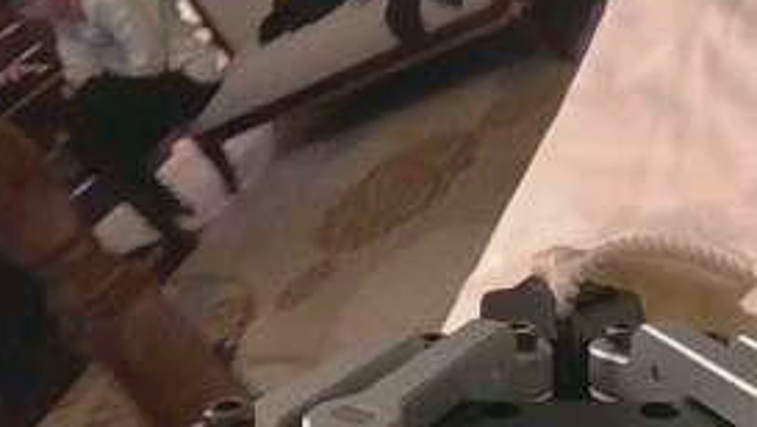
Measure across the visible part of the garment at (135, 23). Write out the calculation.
Real size ~ 44.2 cm
Edges: (56, 27), (184, 22)
Apparent size = sqrt((184 - 56)**2 + (27 - 22)**2) = 128 px
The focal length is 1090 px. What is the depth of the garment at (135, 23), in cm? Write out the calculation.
Depth = focal length * real size / apparent size = 1090 * 44.2 / 128 = 376.4 cm
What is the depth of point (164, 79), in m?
3.95
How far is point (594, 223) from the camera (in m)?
1.02
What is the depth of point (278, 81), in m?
3.94
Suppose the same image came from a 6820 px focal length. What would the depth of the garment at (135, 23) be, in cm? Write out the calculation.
Depth = focal length * real size / apparent size = 6820 * 44.2 / 128 = 2355.0 cm
